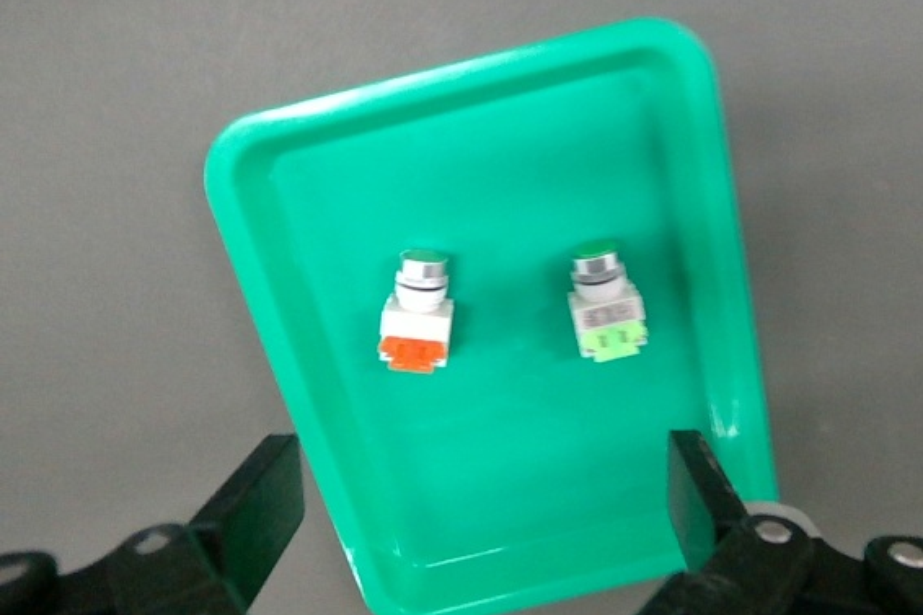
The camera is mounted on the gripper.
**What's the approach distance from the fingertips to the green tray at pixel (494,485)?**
It's 23.1 centimetres.

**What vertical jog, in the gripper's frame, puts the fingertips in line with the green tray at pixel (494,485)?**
It's 11.9 centimetres down in the gripper's frame.

